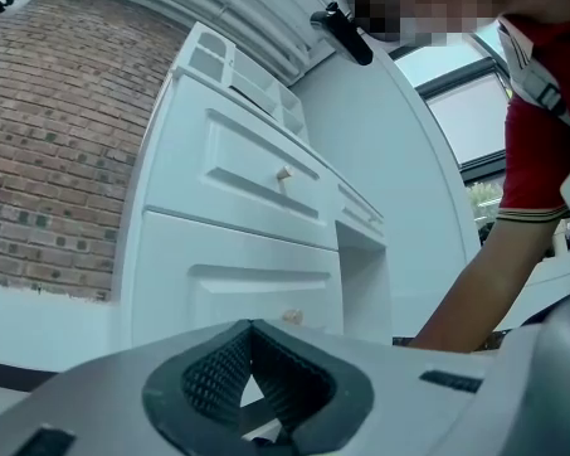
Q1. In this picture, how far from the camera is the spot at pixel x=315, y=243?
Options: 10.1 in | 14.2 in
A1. 14.2 in

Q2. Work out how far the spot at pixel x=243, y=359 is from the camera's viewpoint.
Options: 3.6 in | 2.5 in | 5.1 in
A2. 3.6 in

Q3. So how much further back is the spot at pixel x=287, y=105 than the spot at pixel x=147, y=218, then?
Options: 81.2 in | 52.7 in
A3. 52.7 in

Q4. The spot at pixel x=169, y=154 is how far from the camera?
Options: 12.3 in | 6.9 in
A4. 6.9 in

